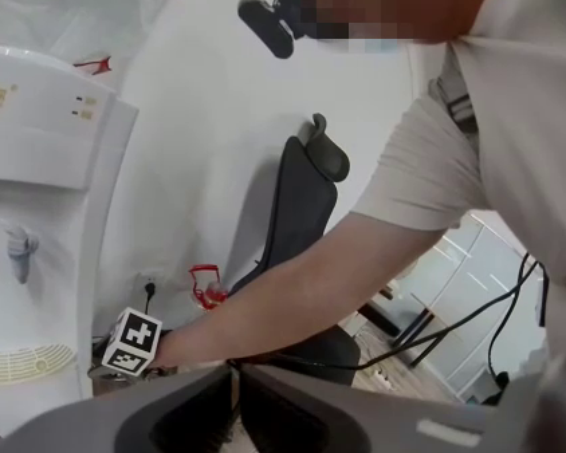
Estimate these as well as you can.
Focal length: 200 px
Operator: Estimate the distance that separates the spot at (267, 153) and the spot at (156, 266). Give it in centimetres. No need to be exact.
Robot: 54 centimetres.
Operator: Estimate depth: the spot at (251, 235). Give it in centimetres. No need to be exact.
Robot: 86 centimetres.
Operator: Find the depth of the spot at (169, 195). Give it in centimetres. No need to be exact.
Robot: 51 centimetres.
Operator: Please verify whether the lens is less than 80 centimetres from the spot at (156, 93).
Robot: Yes.
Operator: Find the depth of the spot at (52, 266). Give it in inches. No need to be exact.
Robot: 6 inches.
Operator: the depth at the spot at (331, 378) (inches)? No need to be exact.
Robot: 23 inches.
